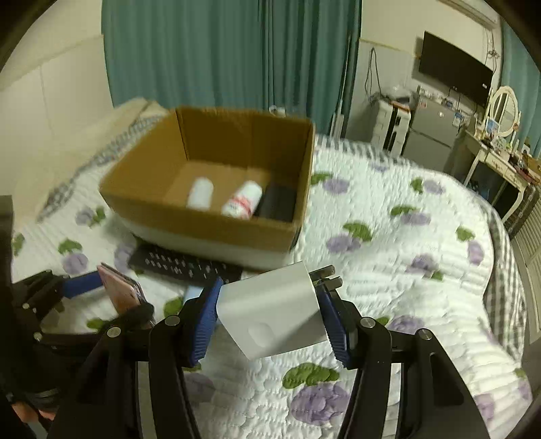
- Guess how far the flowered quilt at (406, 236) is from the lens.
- Around 21.2 centimeters
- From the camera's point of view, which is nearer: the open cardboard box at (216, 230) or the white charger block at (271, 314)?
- The white charger block
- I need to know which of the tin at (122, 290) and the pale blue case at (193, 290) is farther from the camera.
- The pale blue case
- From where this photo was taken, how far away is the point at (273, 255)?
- Around 19.4 centimeters
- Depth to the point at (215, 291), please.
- Around 10.2 centimeters
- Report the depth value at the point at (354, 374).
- Around 13.2 centimeters
